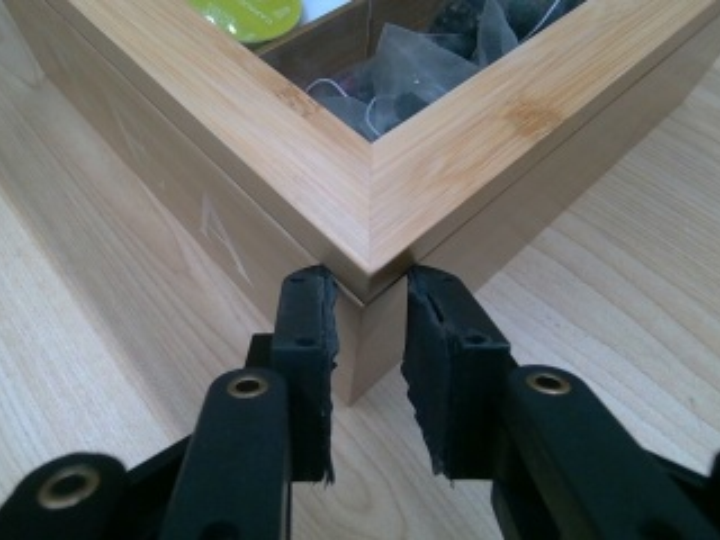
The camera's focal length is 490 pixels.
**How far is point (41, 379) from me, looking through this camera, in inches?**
Roughly 6.3 inches

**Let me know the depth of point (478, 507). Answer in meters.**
Roughly 0.150 meters

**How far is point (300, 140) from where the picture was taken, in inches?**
Roughly 3.7 inches

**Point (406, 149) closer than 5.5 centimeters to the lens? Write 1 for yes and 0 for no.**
0

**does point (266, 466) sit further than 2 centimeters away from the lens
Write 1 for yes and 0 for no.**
1

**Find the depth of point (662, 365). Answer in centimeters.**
Roughly 17.9 centimeters

